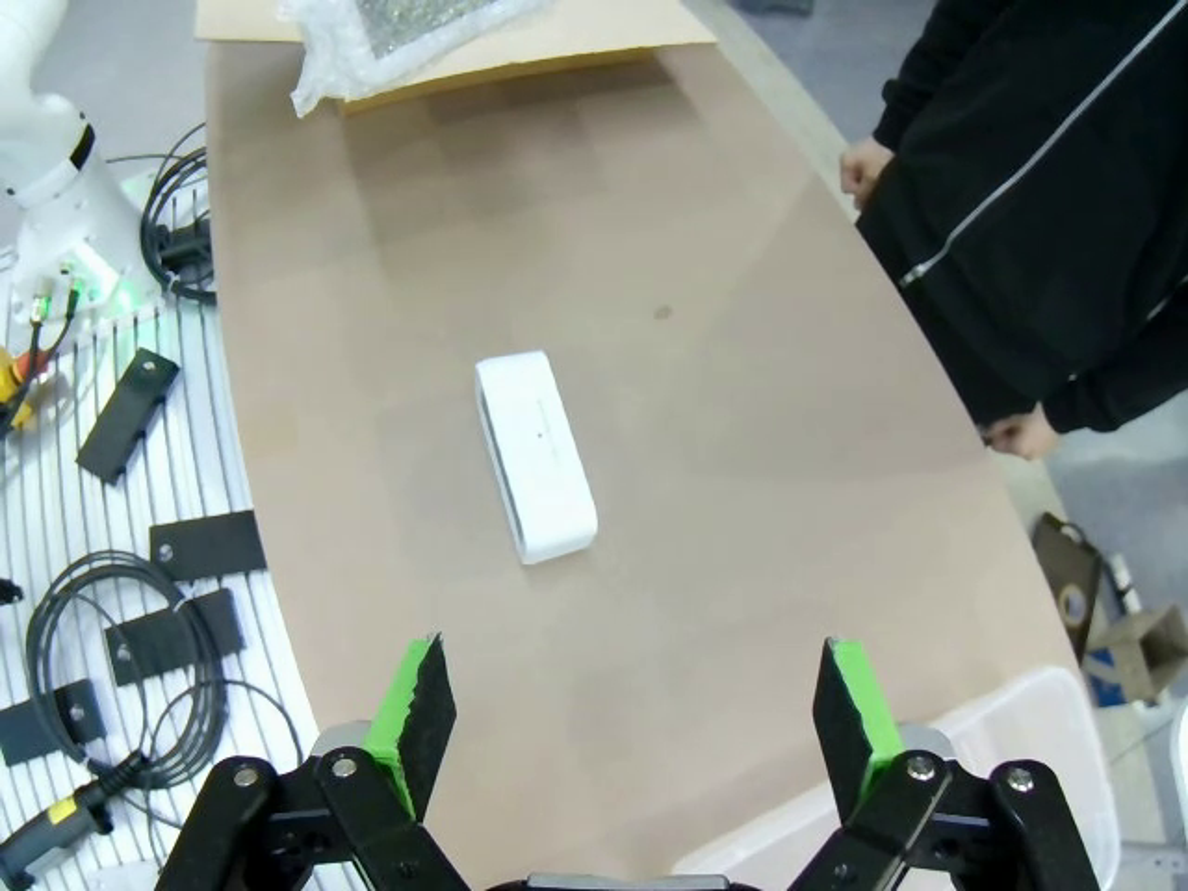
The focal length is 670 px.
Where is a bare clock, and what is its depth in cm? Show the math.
Location: (537, 457)
Endpoints: (508, 354), (563, 555)
Size in the image = √((563 − 508)² + (555 − 354)²) = 208 px
Actual size ≈ 13.7 cm
Distance = focal length × actual size ÷ size in the image = 670 × 13.7 ÷ 208 = 44.1 cm
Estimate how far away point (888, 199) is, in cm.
66.9
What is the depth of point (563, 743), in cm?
42.5
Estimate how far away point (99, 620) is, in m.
0.530
